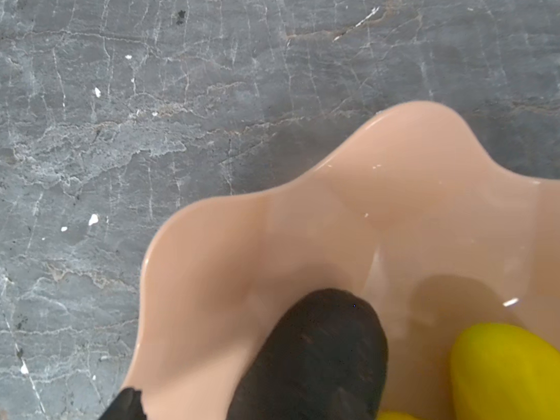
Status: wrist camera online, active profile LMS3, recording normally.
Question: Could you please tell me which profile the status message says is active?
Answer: LMS3

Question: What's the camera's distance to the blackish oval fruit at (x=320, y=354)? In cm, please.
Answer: 12.8 centimetres

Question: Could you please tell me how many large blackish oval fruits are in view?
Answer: Just one

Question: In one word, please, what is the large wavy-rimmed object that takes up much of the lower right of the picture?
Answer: Bowl

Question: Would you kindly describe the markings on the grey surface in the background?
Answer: It has thin, pale, crack-like veins and scattered white flecks, rather like stone.

